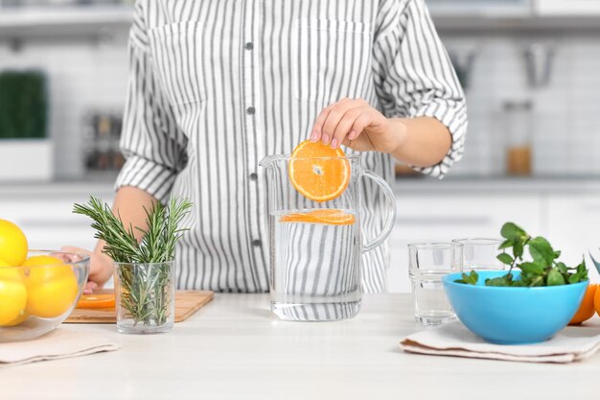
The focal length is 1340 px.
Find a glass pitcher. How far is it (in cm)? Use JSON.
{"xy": [317, 245], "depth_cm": 162.3}
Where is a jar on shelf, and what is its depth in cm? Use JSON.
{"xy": [519, 137], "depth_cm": 386.0}
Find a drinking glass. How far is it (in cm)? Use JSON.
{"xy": [431, 279], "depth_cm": 163.4}
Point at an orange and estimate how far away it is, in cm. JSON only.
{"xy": [321, 217], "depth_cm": 162.0}
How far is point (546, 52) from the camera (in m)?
3.88
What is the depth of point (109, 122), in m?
3.93
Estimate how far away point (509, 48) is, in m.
3.96
